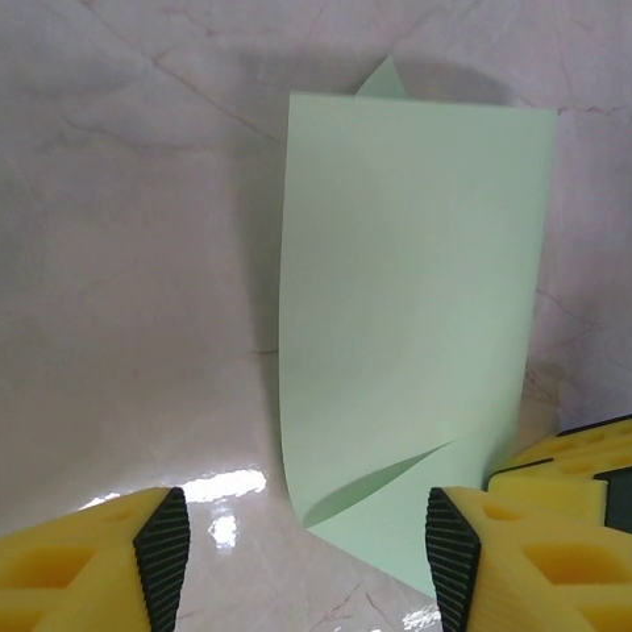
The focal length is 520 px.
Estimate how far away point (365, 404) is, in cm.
14.1
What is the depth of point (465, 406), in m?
0.161
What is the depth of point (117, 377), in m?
0.106
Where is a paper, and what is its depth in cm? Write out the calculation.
Position in the image: (416, 203)
Endpoints: (374, 564), (424, 101)
Span in the image = sqrt((424 - 374)**2 + (564 - 101)**2) = 466 px
Real span ~ 13.0 cm
Distance from the camera = focal length * real span / span in the image = 520 * 13.0 / 466 = 14.5 cm
